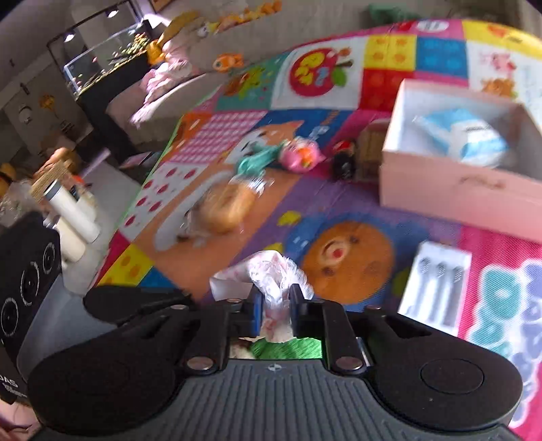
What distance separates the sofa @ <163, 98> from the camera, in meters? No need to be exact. 1.38 m
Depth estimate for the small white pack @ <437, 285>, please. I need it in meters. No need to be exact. 0.16 m
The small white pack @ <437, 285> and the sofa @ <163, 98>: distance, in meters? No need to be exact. 1.74 m
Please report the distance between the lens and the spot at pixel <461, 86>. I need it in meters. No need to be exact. 0.27 m
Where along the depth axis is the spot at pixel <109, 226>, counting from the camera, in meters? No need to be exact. 0.66 m
